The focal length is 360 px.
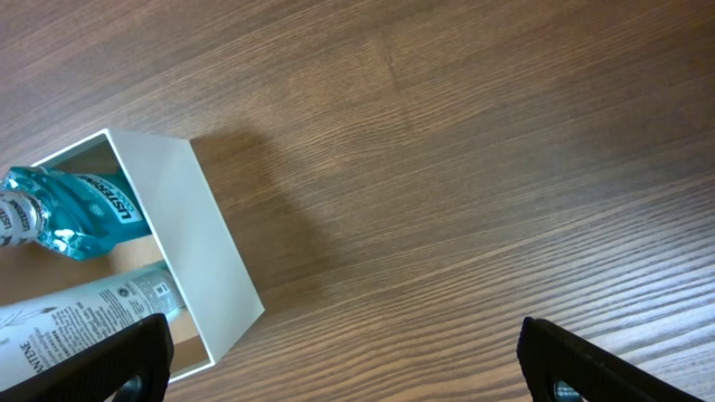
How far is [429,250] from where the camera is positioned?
1.101ft

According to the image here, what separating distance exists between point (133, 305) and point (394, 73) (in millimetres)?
278

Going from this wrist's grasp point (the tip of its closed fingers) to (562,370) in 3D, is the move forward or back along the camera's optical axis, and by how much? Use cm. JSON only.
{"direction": "back", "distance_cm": 1.7}

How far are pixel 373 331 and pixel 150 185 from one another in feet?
0.762

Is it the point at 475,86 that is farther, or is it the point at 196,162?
the point at 196,162

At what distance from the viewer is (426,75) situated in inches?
12.78

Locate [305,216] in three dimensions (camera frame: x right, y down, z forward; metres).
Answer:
(-0.046, 0.016, 0.346)

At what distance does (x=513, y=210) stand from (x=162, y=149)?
12.24 inches

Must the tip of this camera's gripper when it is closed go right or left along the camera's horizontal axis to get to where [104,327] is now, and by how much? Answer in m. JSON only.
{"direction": "left", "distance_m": 0.156}

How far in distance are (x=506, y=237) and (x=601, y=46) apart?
7.17 inches

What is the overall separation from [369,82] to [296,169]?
0.105m

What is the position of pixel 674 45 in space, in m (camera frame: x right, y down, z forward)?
(0.268, -0.129, 0.301)

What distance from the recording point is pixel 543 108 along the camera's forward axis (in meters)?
0.316

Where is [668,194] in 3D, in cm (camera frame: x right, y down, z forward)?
(27.1, -0.4, 31.0)

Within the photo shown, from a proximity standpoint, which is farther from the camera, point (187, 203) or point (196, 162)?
point (196, 162)

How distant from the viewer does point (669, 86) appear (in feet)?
0.995

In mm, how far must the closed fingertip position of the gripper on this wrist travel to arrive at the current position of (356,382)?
295

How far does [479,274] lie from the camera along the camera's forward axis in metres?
0.332

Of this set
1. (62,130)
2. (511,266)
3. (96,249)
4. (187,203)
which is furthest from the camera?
(62,130)

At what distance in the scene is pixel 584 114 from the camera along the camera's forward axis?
312 millimetres

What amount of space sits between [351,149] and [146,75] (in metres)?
0.215

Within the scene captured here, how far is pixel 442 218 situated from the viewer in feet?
1.090

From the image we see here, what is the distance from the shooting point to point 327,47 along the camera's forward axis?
1.091 feet

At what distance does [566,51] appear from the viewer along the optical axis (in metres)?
0.310

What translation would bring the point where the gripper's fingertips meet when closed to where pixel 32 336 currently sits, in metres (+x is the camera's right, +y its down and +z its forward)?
(-0.170, 0.038, 0.096)

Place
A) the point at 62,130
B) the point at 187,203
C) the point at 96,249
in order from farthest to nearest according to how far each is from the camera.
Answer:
the point at 62,130, the point at 187,203, the point at 96,249

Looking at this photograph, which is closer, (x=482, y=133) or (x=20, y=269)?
(x=482, y=133)
